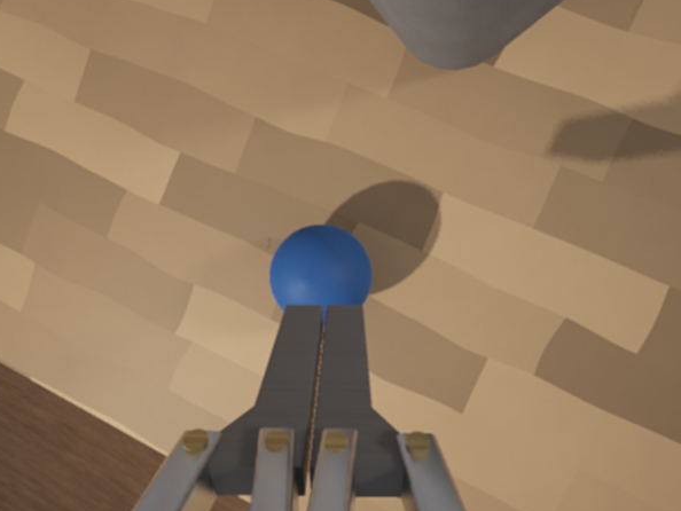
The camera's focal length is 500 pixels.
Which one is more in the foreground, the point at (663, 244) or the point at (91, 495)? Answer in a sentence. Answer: The point at (663, 244) sits closer.
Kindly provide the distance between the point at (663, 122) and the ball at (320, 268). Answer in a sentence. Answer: It's about 13.8 cm.
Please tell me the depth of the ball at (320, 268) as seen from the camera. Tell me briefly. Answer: 17.5 cm.
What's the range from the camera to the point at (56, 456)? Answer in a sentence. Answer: It's roughly 123.6 cm from the lens.
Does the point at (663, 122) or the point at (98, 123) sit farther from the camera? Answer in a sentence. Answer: The point at (98, 123) is the farther one.
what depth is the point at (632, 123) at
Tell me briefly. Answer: Maybe 18.2 cm.
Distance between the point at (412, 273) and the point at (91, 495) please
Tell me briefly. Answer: approx 131.2 cm
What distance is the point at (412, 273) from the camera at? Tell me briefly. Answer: Estimated at 20.6 cm.
